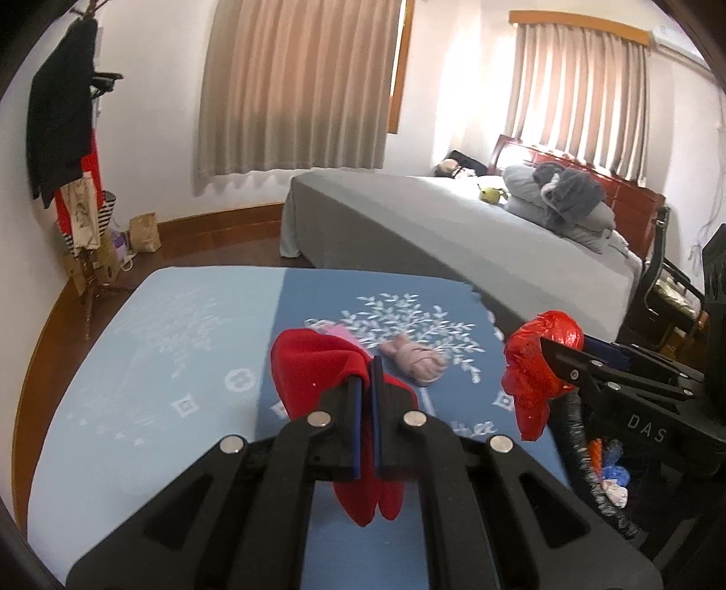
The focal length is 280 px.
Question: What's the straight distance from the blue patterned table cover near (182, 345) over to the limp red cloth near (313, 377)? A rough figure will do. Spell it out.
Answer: Twenty-five centimetres

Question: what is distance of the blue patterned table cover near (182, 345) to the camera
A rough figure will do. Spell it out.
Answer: Twenty-eight centimetres

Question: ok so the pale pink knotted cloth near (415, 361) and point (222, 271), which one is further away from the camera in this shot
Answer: Point (222, 271)

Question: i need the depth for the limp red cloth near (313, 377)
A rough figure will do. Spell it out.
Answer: Thirteen centimetres

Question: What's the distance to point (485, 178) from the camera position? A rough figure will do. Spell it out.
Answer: Two hundred ten centimetres

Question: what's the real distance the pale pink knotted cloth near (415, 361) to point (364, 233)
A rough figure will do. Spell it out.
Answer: Eighty-one centimetres

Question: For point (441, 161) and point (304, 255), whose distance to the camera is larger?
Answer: Point (441, 161)

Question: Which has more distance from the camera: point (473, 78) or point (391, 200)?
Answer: Point (473, 78)

